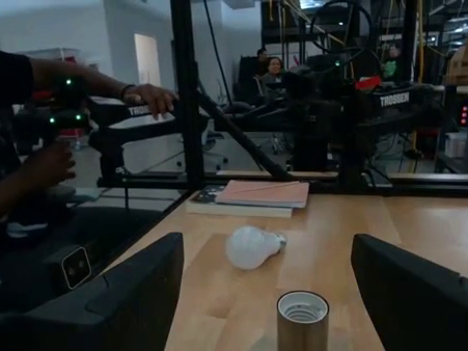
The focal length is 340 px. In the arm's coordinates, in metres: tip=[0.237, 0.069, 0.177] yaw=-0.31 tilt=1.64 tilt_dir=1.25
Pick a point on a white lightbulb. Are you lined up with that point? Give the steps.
White lightbulb: at (254, 244)
Where the gripper would land if lowered straight down: below the picture
Gap right in the picture ≈ 0.007 m
Gap up in the picture ≈ 0.313 m
Picture right, in the arm's axes = (cos(yaw), sin(yaw)) = (cos(-0.31), sin(-0.31)) = (0.952, -0.305)
Picture up, in the arm's axes = (-sin(yaw), cos(yaw)) = (0.305, 0.952)
Move = gap right * picture right + gap up * picture up = 0.007 * (0.952, -0.305) + 0.313 * (0.305, 0.952) = (0.102, 0.296) m
Target = tip + move = (0.237, 0.069) + (0.102, 0.296) = (0.339, 0.365) m
Length of the move = sqrt(0.102^2 + 0.296^2) = 0.313 m
Lined up (within 0.02 m)? 0.313 >= 0.02, so no
